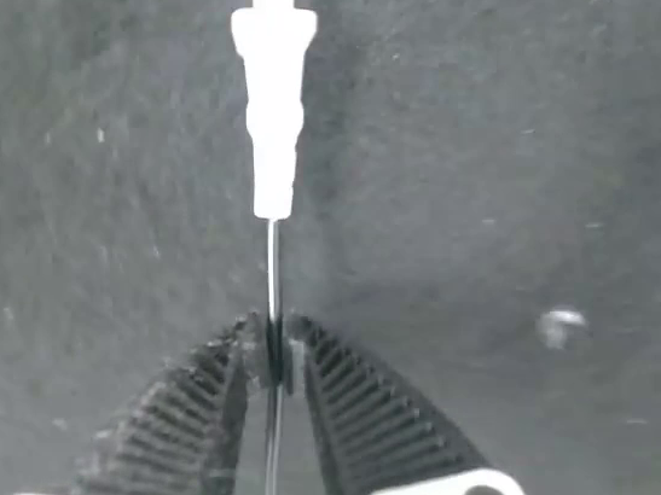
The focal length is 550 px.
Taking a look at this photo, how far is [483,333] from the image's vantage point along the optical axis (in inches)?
6.00

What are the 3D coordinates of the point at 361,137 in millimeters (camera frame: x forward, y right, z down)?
(129, 7, -26)

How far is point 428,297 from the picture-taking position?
0.482 feet

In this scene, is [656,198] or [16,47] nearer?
[16,47]

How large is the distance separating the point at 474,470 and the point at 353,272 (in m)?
0.067

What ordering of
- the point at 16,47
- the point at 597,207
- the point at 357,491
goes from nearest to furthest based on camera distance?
the point at 357,491 < the point at 16,47 < the point at 597,207

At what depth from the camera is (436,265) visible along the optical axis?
0.470ft

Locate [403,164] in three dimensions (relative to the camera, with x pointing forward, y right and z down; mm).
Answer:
(132, 17, -20)

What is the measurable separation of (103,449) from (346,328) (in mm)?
76

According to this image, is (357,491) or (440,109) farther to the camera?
(440,109)

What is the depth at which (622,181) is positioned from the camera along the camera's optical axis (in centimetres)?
13.8

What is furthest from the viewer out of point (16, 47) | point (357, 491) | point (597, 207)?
point (597, 207)

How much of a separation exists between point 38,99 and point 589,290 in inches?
5.66

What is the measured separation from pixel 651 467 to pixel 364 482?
138 mm

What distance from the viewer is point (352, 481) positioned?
0.083 meters

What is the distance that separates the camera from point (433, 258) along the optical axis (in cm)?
14.3

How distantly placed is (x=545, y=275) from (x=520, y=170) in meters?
0.031

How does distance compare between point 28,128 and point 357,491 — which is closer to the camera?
point 357,491

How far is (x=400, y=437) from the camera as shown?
91 mm

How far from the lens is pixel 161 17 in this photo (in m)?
0.117

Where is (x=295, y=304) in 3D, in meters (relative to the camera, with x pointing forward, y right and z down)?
(0.145, -0.009, 0.015)

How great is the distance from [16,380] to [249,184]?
8.6 cm

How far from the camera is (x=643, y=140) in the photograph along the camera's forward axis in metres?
0.134
